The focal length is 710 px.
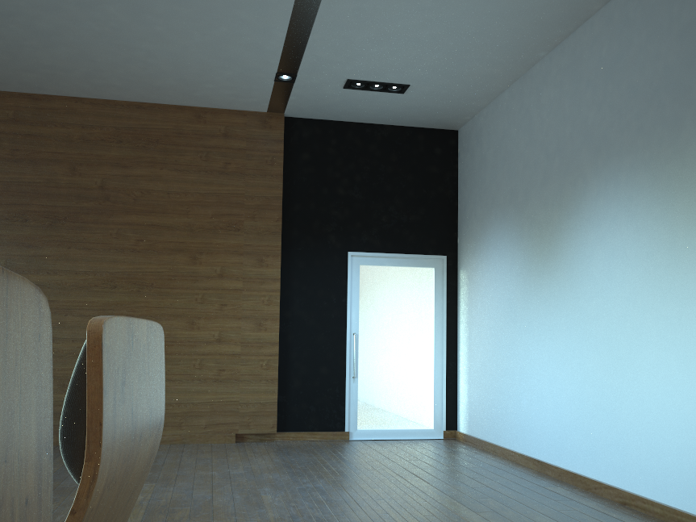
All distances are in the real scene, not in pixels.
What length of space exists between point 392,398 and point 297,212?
242 cm

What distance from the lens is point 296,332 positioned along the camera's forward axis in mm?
8110

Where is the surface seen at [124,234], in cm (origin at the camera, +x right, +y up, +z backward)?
(-241, 29, -778)

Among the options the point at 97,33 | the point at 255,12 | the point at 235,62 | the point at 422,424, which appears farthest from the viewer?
the point at 422,424

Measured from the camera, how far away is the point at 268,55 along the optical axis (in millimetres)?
6615

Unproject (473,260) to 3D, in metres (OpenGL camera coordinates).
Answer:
(1.42, 0.01, -8.05)

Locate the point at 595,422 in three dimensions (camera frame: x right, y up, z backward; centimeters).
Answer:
(188, -123, -536)

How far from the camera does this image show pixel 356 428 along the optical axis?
811cm

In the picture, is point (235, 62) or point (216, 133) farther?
point (216, 133)

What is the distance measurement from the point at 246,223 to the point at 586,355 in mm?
4072

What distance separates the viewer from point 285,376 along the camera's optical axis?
803 cm

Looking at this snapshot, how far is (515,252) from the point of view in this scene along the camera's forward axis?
6.94 metres

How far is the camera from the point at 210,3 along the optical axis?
5645mm

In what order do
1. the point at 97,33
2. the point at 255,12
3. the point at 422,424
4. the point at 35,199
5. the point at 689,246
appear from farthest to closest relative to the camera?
the point at 422,424, the point at 35,199, the point at 97,33, the point at 255,12, the point at 689,246

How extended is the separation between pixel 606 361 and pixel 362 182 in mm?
3996

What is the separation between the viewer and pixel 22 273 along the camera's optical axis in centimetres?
753

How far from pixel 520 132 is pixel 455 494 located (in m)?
3.55

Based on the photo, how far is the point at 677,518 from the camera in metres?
4.33

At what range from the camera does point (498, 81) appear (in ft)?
23.4

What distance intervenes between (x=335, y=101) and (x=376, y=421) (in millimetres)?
3633

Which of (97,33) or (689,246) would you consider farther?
(97,33)

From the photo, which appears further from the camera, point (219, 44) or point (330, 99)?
point (330, 99)

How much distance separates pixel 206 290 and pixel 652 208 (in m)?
4.78
